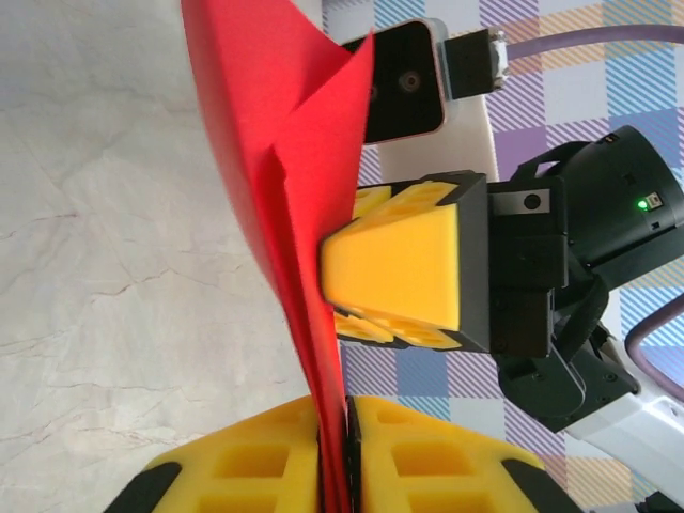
<question>which is nearer, pixel 548,454 or pixel 237,136</question>
<answer>Pixel 237,136.</answer>
<question>Going by depth from the camera, is pixel 661,421 the nearer one relative to pixel 185,395? Reply YES or NO.</question>
<answer>YES.</answer>
<question>If you measured straight from pixel 112,373 to pixel 433,159 with a ruler, what would you get?</question>
<answer>0.219m.</answer>
<question>Give me the range from the camera to pixel 624,394.</question>
<answer>0.241m.</answer>
<question>How much farther than pixel 433,159 is pixel 112,373 from the camera?</question>
<answer>0.040m.</answer>
<question>How far is pixel 661,421 away from pixel 548,454?</question>
<answer>0.430m.</answer>
<question>Estimate how far pixel 185,395 lies from pixel 237,136 in the physical scene.</question>
<answer>0.283m.</answer>
